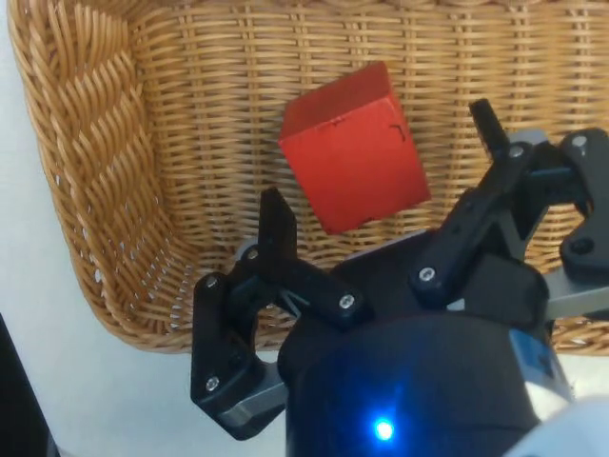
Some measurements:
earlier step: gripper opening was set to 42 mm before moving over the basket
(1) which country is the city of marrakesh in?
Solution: marrakesh is in morocco.
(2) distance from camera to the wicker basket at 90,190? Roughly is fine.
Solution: Approximately 26 cm
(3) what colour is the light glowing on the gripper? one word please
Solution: blue
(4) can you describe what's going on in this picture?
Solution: a black robot gripper is held open over a woven wicker basket with a red cube inside. the basket sits on a pale surface, and a blue light is glowing on the gripper.
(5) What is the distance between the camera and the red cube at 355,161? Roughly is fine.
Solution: Approximately 24 cm
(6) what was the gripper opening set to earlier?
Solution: 42 mm
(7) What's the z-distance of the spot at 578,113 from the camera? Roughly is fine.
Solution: Approximately 28 cm
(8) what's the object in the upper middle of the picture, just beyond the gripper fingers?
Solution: it's a red cube.
